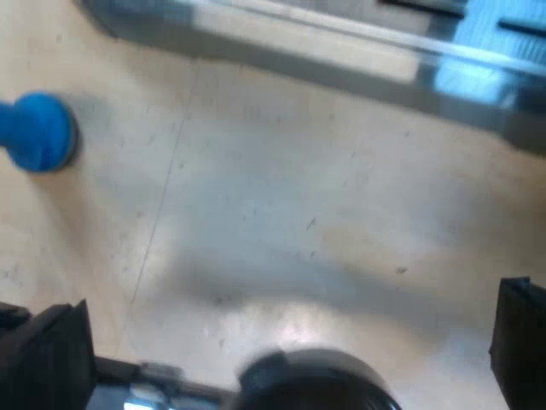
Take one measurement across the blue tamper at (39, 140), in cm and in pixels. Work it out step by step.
Real span: about 4.9 cm
Endpoints: (39, 92), (39, 172)
Span in the image = 172 - 92 = 80 px
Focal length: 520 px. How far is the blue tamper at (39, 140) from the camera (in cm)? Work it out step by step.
Distance from the camera = focal length * real span / span in the image = 520 * 4.9 / 80 = 31.9 cm
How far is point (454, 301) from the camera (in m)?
0.26
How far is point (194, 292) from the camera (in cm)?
30.4
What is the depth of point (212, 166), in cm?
30.1
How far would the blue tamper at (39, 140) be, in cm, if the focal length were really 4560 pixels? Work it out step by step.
Distance from the camera = focal length * real span / span in the image = 4560 * 4.9 / 80 = 279.3 cm
